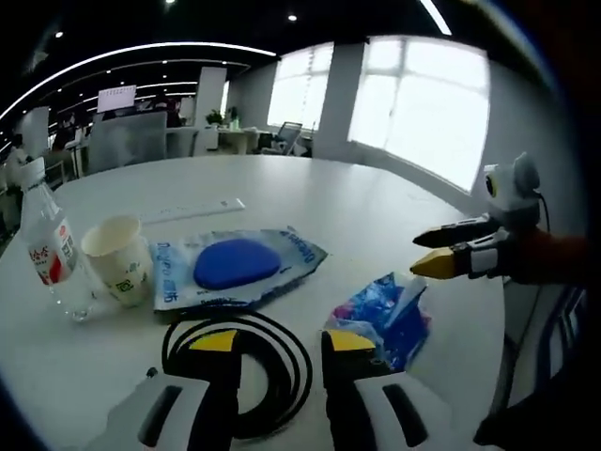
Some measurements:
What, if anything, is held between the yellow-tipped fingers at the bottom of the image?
Nothing is being held.
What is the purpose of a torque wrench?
A torque wrench is used to tighten a fastener to a specified torque.
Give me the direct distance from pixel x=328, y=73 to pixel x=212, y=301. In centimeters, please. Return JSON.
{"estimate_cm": 344.0}
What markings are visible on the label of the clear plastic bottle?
The label bears red and white markings.
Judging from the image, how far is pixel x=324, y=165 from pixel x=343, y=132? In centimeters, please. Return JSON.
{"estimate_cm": 210.7}
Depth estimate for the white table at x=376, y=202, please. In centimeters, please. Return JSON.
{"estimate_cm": 52.0}
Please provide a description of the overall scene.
The image shows an office-like room with a dark ceiling, linear lights and bright windows. A large white table in the foreground holds a bottle, a paper cup, a flat packet with a blue oval item on it, a crumpled blue packet and a coiled black cable. Robotic grippers with yellow fingertips are visible at the bottom and on the right.
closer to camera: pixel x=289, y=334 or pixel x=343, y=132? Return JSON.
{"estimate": "pixel x=289, y=334"}
